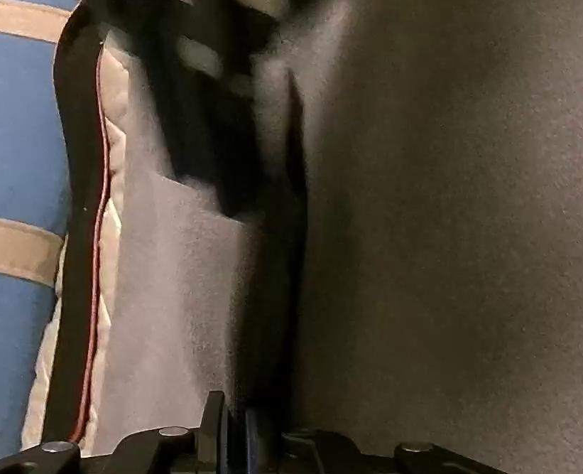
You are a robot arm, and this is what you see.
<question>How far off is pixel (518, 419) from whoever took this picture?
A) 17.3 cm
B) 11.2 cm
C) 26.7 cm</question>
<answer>B</answer>
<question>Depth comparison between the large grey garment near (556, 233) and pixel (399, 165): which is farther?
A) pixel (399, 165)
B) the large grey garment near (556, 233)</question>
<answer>A</answer>
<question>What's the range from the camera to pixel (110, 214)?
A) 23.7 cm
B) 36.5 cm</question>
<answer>B</answer>
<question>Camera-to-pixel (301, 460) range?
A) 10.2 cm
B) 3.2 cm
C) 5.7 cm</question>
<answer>A</answer>
